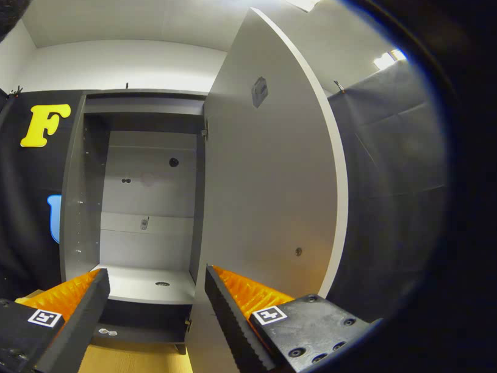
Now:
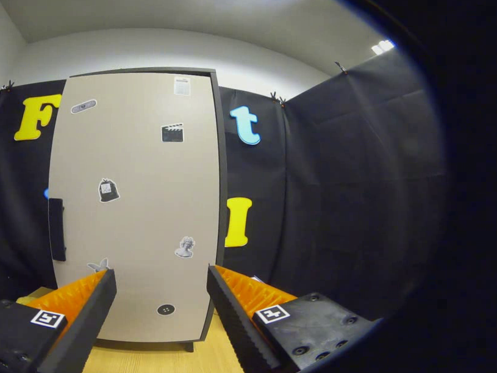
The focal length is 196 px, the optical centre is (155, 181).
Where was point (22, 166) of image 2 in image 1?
[26, 171]
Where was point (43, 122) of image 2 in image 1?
[50, 131]
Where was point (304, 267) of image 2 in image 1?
hidden
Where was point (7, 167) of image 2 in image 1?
[11, 172]
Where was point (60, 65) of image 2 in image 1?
[67, 73]
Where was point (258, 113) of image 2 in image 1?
hidden
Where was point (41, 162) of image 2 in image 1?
[45, 168]
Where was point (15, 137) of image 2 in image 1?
[22, 143]
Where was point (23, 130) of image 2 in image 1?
[30, 137]
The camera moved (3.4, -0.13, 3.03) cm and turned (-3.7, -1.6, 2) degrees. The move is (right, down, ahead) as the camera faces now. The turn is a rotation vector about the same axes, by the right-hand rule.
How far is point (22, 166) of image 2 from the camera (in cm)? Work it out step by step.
In image 1: (26, 171)
Lens distortion: too large to triangulate
Estimated depth ≈ 73.7 cm
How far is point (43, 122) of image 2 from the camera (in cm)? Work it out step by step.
In image 1: (50, 131)
Lens distortion: too large to triangulate
Estimated depth ≈ 78.9 cm
